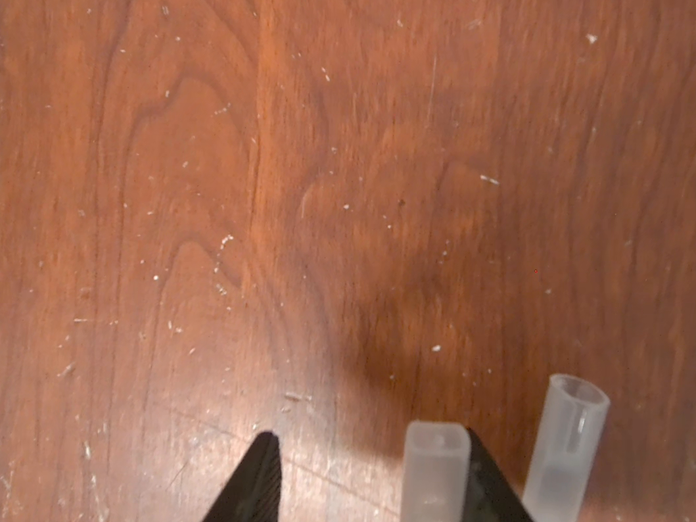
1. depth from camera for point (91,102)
Roughly 133mm from the viewpoint.
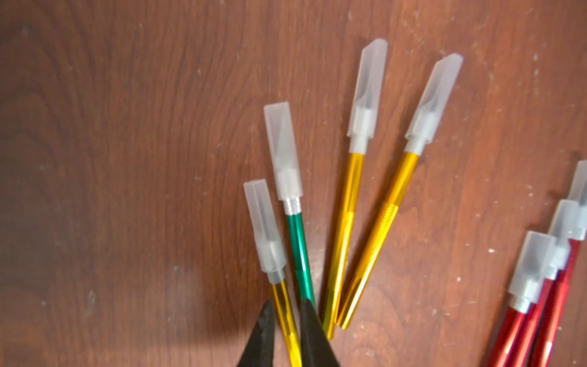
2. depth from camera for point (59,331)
Roughly 96mm from the viewpoint.
